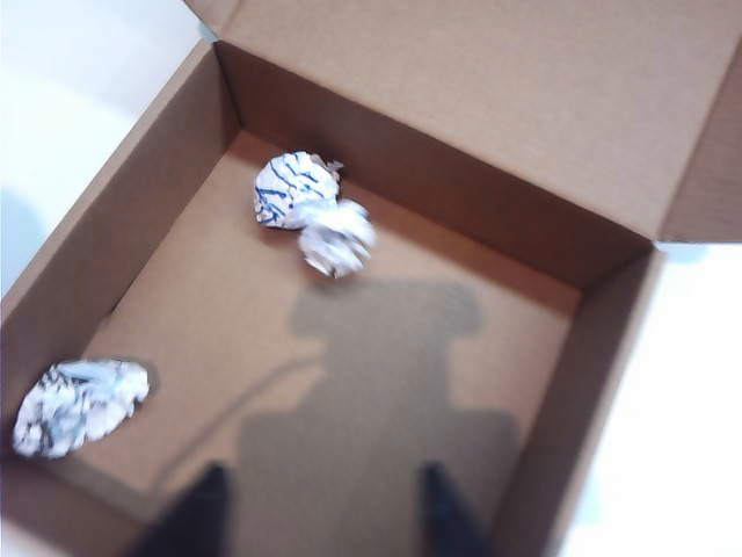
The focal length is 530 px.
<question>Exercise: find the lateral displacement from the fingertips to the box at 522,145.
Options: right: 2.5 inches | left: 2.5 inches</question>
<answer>right: 2.5 inches</answer>
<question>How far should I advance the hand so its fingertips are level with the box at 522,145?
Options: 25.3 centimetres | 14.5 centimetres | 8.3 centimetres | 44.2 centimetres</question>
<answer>14.5 centimetres</answer>
